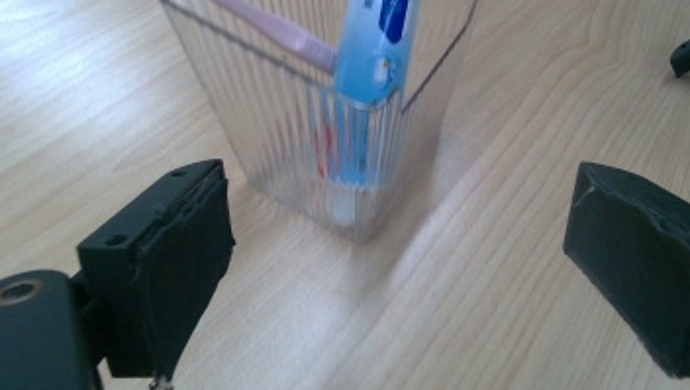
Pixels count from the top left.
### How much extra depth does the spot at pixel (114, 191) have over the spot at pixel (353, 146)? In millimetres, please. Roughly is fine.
78

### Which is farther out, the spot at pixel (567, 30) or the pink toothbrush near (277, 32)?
spot at pixel (567, 30)

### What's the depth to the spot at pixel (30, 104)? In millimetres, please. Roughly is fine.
281

